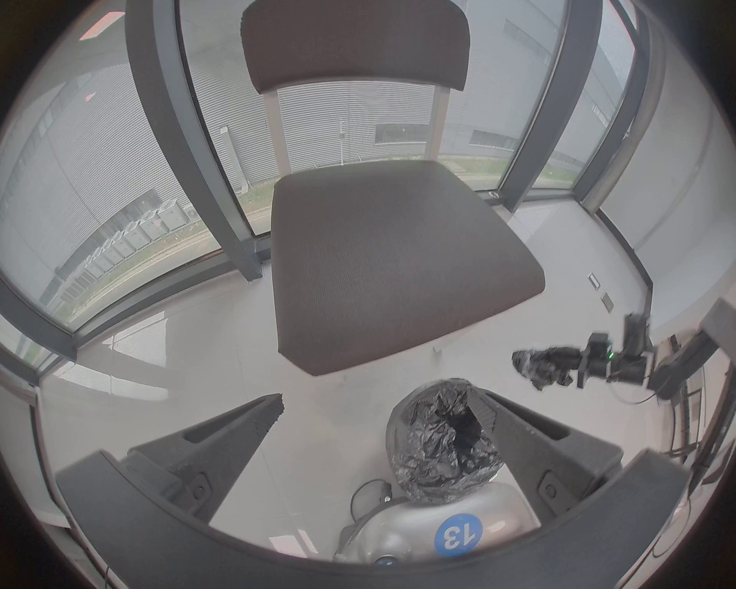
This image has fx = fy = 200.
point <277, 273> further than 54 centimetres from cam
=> no
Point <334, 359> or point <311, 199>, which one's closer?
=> point <334, 359>
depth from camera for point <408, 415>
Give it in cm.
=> 31.6 centimetres
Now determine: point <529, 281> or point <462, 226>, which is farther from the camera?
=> point <462, 226>
